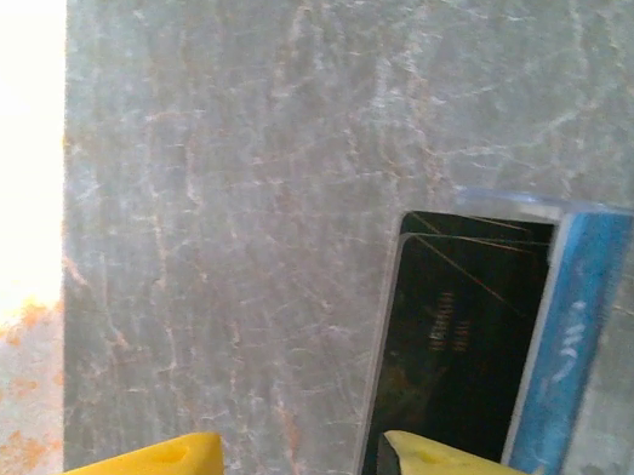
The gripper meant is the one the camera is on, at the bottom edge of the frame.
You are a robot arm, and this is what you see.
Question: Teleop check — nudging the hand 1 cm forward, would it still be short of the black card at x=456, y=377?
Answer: Yes.

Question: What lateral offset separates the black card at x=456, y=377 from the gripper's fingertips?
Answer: 40 mm right.

